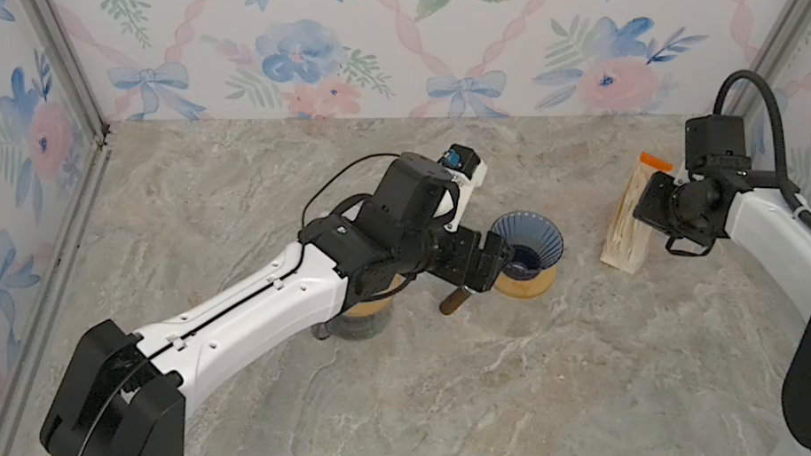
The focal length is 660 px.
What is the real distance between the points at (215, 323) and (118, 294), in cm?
57.6
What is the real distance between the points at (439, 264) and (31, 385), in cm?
62.4
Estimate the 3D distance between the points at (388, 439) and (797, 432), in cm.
48.8
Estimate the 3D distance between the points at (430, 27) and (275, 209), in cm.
40.1
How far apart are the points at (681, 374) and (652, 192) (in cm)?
27.4
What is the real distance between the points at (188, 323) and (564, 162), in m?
0.85
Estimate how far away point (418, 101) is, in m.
1.22
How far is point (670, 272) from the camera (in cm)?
104.1
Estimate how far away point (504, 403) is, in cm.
90.7
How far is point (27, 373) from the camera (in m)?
0.94
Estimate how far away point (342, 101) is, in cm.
122.3
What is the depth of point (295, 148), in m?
1.20
